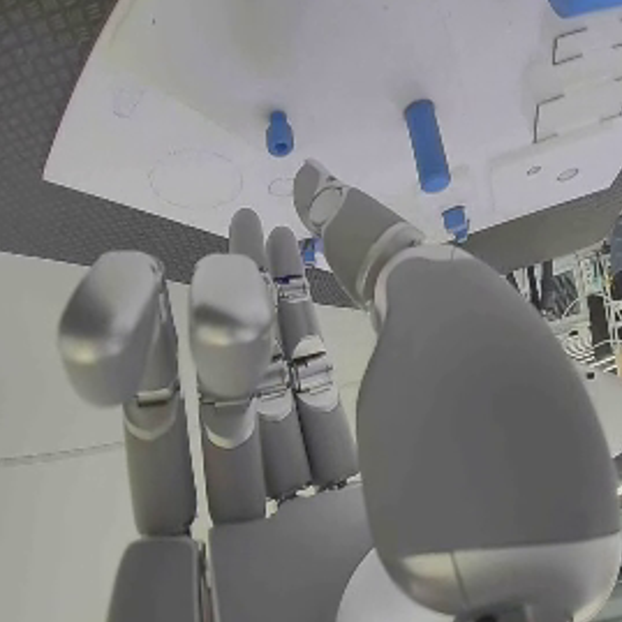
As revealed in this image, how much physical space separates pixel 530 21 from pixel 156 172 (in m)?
0.228

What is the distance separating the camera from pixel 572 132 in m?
0.164

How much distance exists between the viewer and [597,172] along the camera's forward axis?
22.3 cm

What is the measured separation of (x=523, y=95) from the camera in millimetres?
139

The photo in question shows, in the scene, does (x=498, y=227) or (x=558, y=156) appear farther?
(x=498, y=227)

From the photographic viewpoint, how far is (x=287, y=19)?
0.336ft

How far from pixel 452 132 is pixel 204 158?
0.161 meters

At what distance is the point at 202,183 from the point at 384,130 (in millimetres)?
127

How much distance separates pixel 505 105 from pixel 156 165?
0.224m

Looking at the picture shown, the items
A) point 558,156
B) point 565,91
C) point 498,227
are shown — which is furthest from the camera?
point 498,227

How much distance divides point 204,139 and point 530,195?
311 millimetres

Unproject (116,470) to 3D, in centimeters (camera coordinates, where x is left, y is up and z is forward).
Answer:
(53.7, -33.9, 73.2)

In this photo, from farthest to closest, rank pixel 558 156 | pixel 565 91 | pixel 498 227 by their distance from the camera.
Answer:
pixel 498 227 > pixel 558 156 > pixel 565 91

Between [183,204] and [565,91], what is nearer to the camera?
[565,91]

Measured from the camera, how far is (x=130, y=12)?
8.7cm

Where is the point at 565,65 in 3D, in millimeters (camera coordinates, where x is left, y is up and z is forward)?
(-127, 105, 105)

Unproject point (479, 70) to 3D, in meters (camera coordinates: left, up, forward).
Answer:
(-0.087, 0.105, 0.131)

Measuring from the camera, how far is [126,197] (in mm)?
206

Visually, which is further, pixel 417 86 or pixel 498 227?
pixel 498 227

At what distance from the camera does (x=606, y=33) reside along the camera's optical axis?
81 millimetres

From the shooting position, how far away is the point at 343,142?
0.589 feet

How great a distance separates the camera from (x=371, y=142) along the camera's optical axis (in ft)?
0.592

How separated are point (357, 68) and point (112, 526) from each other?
1003mm
